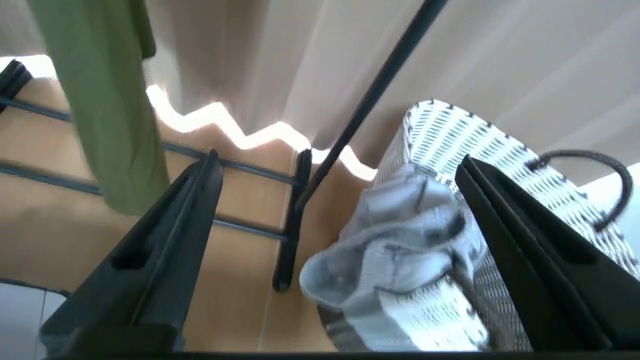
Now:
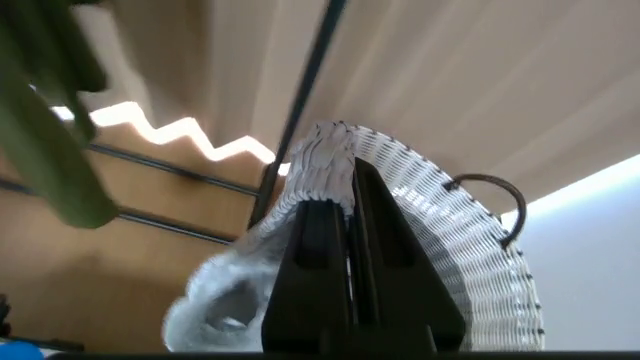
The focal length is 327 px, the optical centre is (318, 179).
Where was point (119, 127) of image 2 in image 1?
hidden
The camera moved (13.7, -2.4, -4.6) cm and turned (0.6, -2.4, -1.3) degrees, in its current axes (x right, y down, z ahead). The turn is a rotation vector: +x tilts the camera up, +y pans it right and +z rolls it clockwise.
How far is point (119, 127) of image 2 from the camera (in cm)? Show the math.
Match in image 1: hidden, so can't triangulate
Depth by eye ≈ 84.1 cm
